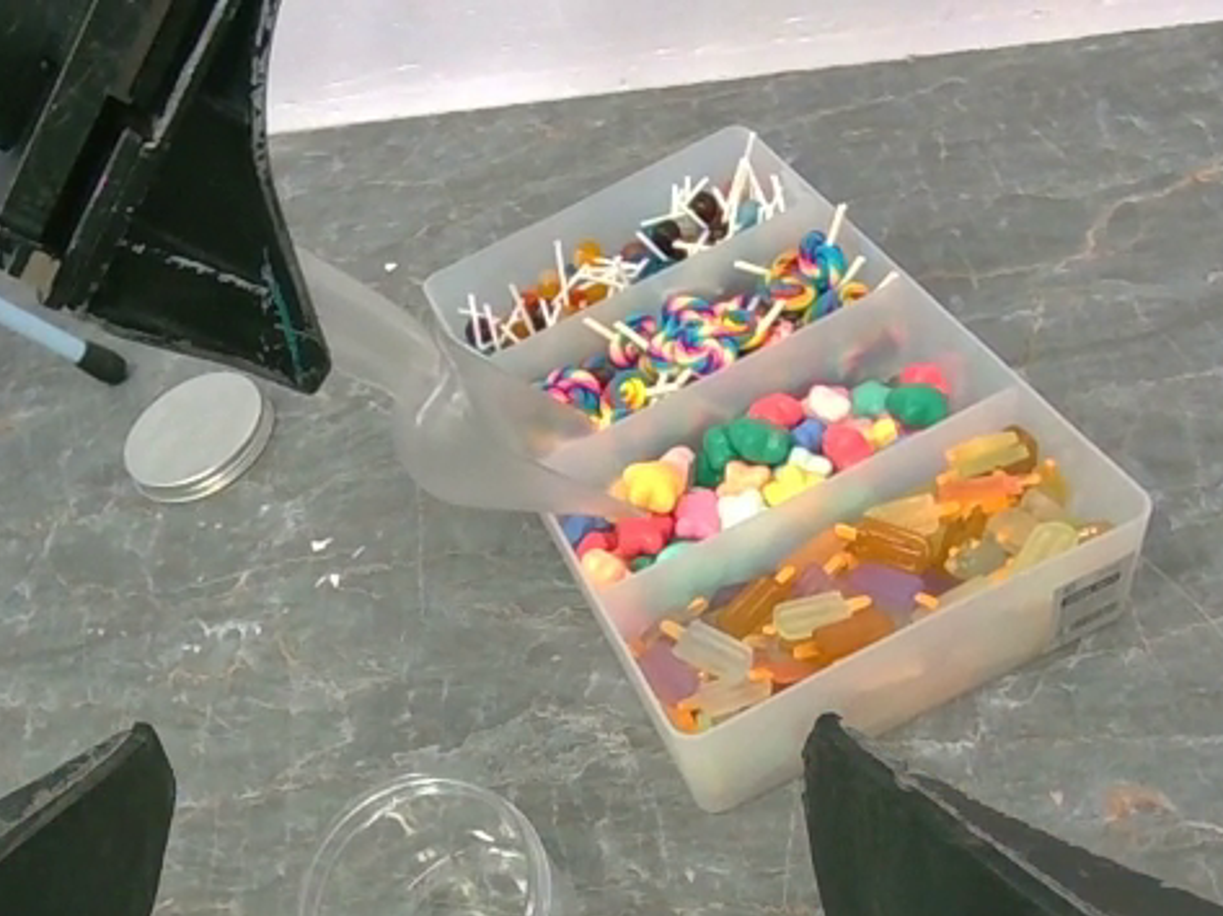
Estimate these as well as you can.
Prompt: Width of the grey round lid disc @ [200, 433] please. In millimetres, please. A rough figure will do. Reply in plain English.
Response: Somewhere near 82 mm.

